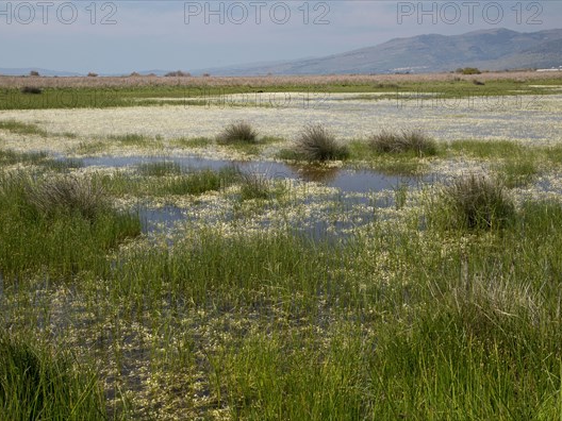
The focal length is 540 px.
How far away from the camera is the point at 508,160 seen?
11.9 m

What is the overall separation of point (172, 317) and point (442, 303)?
7.32 ft

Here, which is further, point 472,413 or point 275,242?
point 275,242

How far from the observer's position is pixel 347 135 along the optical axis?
17394 mm

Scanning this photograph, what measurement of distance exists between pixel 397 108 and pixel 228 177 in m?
19.7

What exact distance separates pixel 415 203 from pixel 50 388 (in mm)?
6417

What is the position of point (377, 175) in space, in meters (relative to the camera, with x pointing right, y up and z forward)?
(2.07, 0.74, 11.56)

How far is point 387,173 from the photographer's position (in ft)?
38.5

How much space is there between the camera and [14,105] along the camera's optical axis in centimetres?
3060

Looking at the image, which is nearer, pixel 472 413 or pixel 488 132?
pixel 472 413

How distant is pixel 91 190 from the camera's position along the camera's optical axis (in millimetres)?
7953

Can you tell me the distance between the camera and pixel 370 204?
8.67 m

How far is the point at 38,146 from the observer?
52.5 feet

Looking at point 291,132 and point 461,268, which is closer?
point 461,268

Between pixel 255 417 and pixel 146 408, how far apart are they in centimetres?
89

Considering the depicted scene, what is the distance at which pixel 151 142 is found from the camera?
16.2 metres

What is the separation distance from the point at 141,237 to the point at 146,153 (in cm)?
805

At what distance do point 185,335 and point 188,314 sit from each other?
0.61 m

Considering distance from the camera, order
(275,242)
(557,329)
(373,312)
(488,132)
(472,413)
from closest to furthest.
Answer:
(472,413) → (557,329) → (373,312) → (275,242) → (488,132)

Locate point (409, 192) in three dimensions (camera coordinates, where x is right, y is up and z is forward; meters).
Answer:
(2.23, 0.31, 9.36)

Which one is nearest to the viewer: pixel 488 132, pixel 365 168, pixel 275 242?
pixel 275 242

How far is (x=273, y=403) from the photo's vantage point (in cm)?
308

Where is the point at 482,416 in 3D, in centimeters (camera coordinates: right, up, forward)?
(101, -103, 270)
